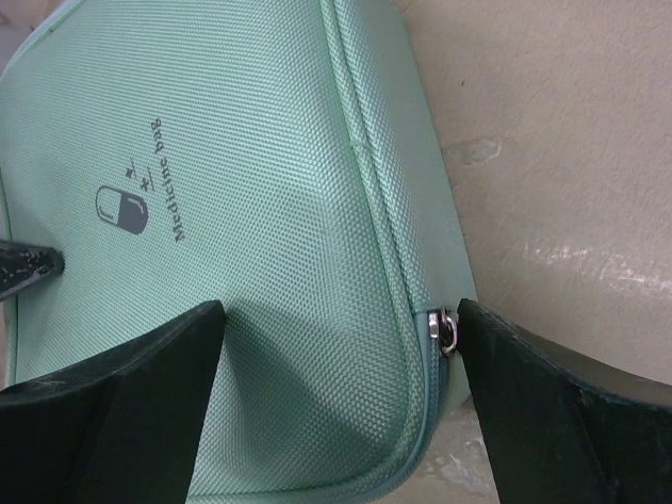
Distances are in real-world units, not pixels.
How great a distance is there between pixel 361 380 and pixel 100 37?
0.659ft

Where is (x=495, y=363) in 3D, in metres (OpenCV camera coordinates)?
(0.043, 0.030, 0.112)

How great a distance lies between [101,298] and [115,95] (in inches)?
3.67

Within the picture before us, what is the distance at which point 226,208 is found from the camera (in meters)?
0.15

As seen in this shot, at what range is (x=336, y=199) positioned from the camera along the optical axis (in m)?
0.13

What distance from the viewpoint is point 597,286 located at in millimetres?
176

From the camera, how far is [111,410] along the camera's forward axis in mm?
77

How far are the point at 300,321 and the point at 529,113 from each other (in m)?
0.15

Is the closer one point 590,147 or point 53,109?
point 590,147

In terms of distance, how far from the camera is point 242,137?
0.15m

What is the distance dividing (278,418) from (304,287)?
44mm

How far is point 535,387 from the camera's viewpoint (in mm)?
89

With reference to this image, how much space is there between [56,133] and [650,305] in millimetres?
289

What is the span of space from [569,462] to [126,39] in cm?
22.5

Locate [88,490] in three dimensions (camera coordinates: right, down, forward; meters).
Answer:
(-0.043, 0.042, 0.072)

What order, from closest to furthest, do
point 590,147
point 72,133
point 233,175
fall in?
point 233,175
point 590,147
point 72,133

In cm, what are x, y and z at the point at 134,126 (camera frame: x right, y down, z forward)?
(-8.9, -5.5, 18.6)

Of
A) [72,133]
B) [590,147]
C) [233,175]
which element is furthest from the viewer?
[72,133]

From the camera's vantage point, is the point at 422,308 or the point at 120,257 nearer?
the point at 422,308

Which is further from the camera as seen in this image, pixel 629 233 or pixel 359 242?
pixel 629 233

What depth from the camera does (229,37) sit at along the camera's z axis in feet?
0.53

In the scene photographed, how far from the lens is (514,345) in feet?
0.33

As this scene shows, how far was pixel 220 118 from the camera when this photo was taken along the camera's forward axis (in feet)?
0.53
